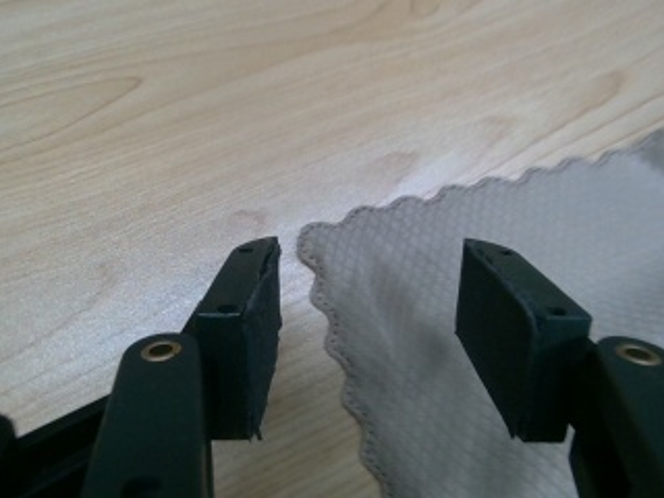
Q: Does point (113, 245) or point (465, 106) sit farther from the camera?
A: point (465, 106)
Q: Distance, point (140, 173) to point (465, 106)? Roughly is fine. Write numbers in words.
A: eleven centimetres
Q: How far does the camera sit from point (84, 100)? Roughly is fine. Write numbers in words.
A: fourteen centimetres
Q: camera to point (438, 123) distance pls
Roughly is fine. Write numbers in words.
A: fifteen centimetres
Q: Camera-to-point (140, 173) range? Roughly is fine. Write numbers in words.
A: thirteen centimetres
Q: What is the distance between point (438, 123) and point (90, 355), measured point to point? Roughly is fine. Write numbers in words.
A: twelve centimetres
